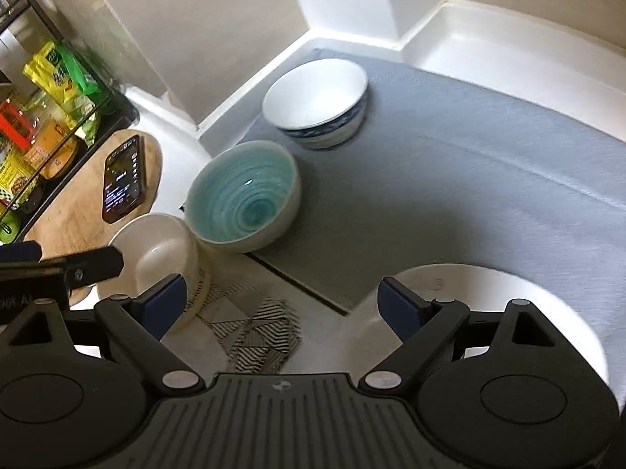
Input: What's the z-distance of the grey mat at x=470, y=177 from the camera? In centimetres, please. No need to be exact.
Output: The depth is 29 centimetres.
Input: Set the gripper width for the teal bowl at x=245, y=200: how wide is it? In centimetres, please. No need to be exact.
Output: That'd be about 12 centimetres.
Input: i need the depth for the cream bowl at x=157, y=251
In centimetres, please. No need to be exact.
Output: Around 38 centimetres.
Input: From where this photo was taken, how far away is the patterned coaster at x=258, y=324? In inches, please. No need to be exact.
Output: About 12 inches from the camera.
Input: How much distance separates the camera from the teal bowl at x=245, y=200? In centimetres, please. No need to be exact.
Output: Close to 38 centimetres.
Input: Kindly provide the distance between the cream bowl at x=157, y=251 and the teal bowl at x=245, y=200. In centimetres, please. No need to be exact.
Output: 12 centimetres
